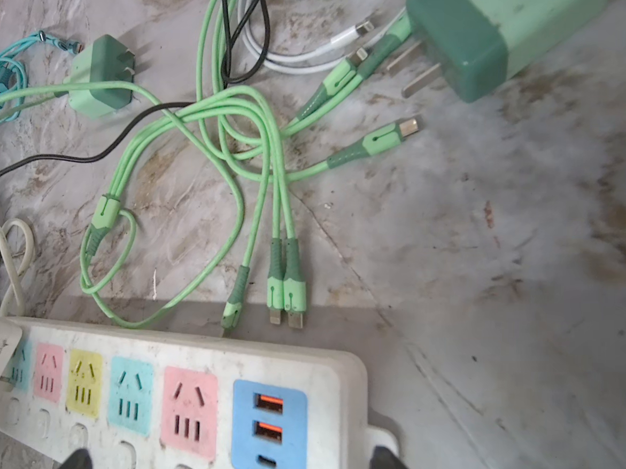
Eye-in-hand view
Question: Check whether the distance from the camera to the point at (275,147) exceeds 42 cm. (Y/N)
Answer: N.

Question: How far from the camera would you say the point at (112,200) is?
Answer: 22.8 cm.

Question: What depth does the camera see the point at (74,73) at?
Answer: 24.7 cm.

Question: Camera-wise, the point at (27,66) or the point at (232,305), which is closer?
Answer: The point at (232,305).

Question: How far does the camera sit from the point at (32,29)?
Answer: 34.7 cm.

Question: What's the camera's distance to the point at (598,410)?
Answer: 12.9 cm.

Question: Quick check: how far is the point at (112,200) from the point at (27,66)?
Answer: 25.1 cm.

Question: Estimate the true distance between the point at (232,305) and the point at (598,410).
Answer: 13.6 cm.

